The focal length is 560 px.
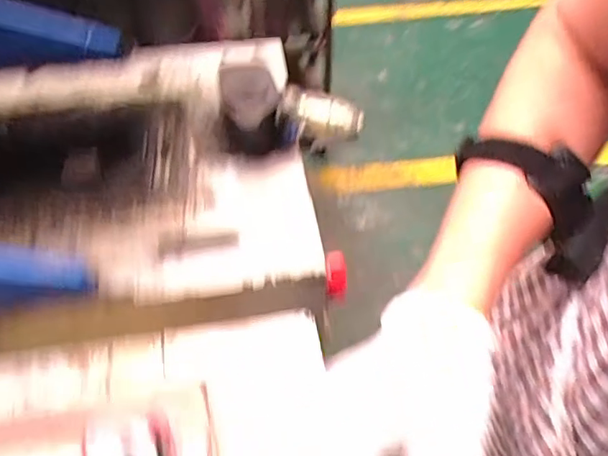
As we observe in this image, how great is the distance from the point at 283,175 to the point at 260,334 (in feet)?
0.637

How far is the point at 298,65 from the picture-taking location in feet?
5.736

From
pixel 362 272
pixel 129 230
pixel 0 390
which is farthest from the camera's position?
pixel 362 272

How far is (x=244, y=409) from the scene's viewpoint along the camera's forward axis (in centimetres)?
48.8

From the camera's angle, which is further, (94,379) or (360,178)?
(360,178)

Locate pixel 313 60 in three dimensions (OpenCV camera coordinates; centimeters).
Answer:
(3.0, -52.3, 175.4)

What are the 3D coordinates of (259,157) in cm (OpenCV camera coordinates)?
(-5.1, -8.0, 63.7)

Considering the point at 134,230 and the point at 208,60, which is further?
the point at 208,60

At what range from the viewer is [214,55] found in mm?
759

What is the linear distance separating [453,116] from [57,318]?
1.873 metres

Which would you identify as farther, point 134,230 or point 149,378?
point 134,230

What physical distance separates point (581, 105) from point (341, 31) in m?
2.331

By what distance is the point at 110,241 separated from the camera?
1.789 feet

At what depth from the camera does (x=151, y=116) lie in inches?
27.36

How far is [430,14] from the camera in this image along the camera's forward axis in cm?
274.1

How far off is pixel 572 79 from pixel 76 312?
18.01 inches

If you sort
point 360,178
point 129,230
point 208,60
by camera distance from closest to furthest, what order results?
point 129,230 < point 208,60 < point 360,178

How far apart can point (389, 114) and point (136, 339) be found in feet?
5.832

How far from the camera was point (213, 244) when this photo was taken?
56.0 centimetres

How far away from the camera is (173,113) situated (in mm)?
708

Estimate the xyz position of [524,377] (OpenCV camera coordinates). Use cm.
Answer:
(16.7, 11.4, 42.5)

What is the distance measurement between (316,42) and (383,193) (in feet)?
1.765

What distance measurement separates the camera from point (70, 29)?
732 millimetres
